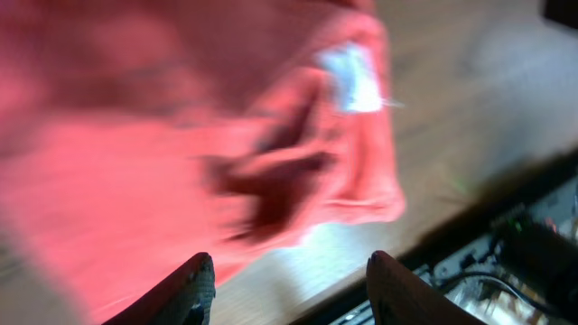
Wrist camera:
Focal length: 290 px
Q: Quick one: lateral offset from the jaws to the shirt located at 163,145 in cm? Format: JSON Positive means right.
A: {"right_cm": -7.9}
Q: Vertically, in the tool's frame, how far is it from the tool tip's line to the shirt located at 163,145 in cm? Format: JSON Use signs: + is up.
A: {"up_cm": 0.1}
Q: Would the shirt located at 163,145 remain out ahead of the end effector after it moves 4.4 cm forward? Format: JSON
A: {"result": true}
